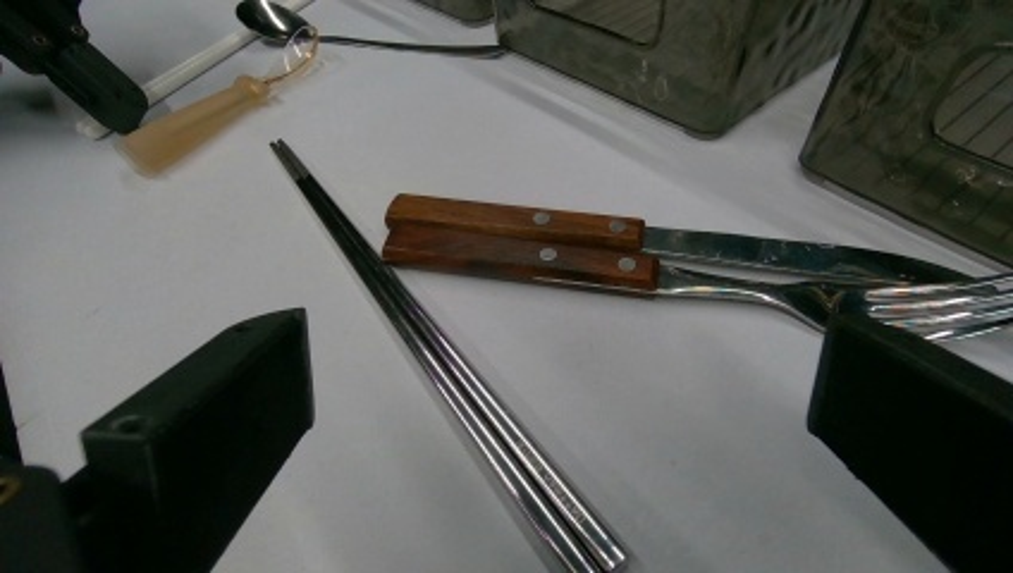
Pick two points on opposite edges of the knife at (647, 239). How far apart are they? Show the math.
Real size ≈ 19.5 cm
Endpoints: (388, 210), (965, 275)
Size in the image = √((965 − 388)² + (275 − 210)²) = 581 px
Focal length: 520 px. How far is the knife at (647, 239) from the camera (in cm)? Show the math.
Depth = focal length × real size ÷ size in the image = 520 × 19.5 ÷ 581 = 17.5 cm
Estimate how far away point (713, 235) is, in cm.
18.3
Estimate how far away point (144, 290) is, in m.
0.202
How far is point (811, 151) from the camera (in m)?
0.198
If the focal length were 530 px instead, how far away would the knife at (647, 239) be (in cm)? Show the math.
Depth = focal length × real size ÷ size in the image = 530 × 19.5 ÷ 581 = 17.8 cm
